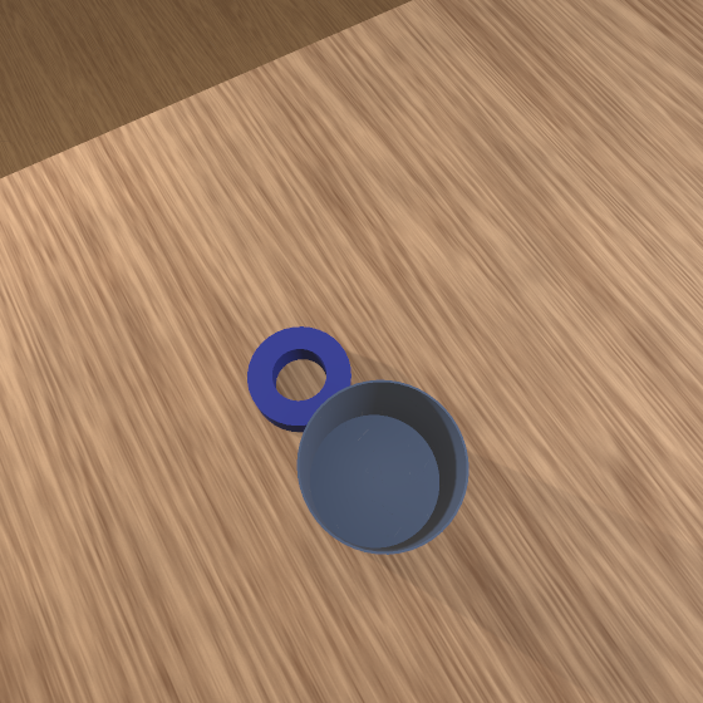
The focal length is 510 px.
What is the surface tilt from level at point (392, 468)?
0 deg
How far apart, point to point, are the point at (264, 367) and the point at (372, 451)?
0.080 metres
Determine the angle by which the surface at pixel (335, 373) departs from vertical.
90 deg
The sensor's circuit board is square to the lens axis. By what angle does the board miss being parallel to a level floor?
20 deg
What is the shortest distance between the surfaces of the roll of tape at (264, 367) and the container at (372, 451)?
0.005 metres
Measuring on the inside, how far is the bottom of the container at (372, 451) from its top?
0.066 metres
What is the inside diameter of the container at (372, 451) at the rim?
0.075 metres
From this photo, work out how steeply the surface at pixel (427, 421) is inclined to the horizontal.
89 deg
